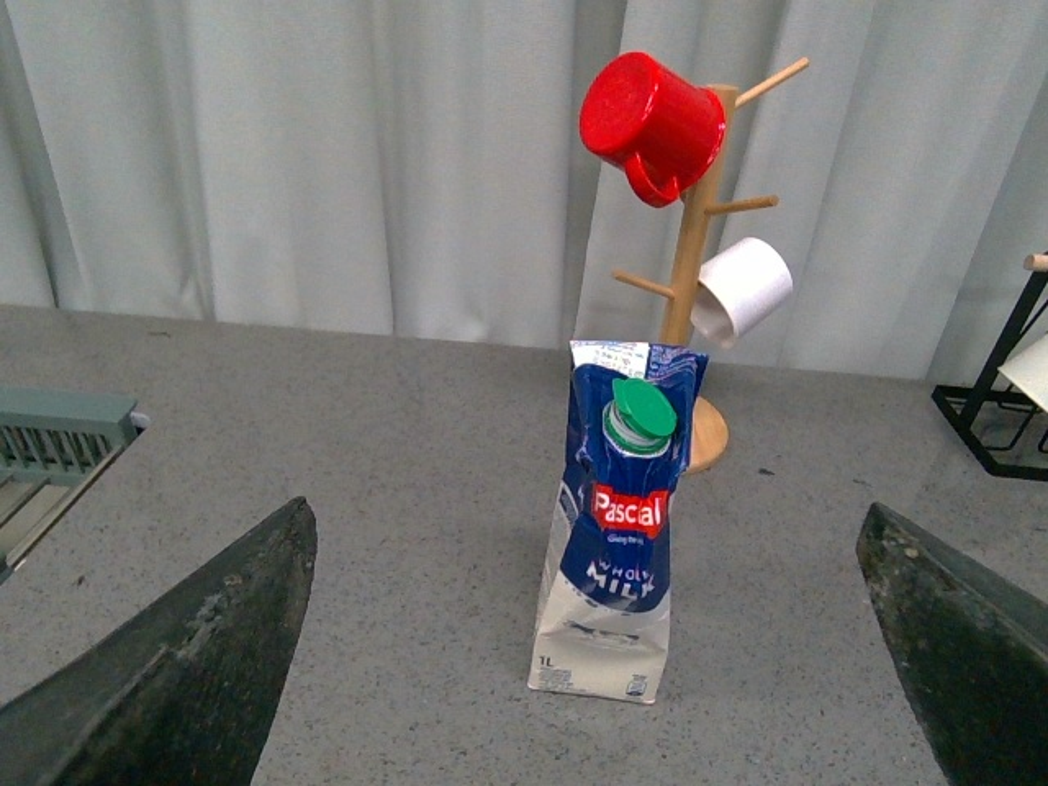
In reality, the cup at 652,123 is 3.6 inches wide.
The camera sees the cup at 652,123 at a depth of 15.5 inches.
